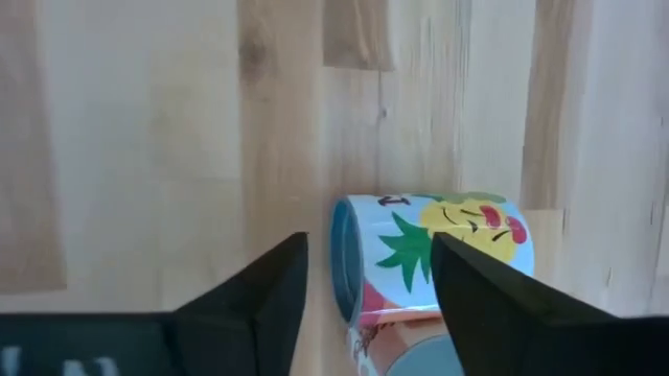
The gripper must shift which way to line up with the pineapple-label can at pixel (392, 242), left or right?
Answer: right
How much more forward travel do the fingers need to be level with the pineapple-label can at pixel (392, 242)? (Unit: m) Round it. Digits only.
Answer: 0.03
